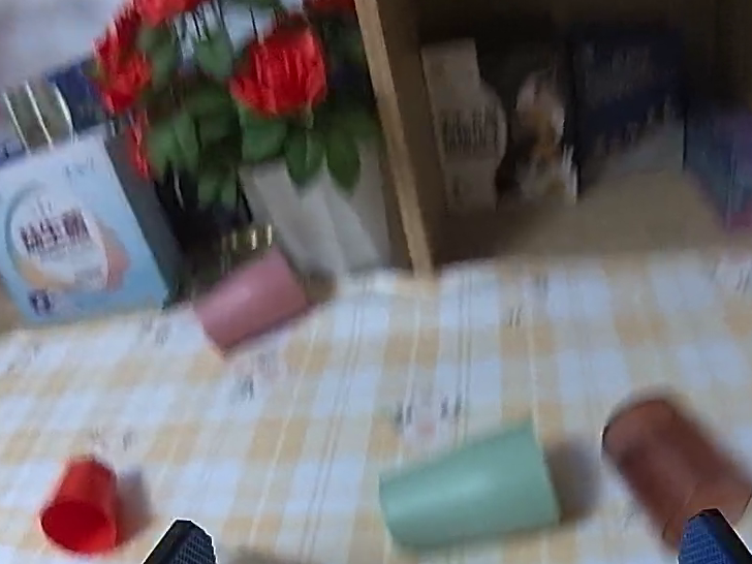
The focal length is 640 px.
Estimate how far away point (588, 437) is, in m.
0.470
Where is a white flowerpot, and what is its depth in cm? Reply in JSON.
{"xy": [334, 230], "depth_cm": 62.9}
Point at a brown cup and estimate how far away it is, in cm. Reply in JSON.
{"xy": [660, 449], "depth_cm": 37.6}
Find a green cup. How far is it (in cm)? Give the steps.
Position in the image: (489, 487)
Edges: (385, 517), (549, 470)
Span in the image = √((549 - 385)² + (517 - 470)²) = 171 px
Actual span ≈ 10.4 cm
Distance from the camera = focal length × actual span / span in the image = 640 × 10.4 / 171 = 38.9 cm
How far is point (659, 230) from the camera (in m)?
0.719
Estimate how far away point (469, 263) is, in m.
0.726
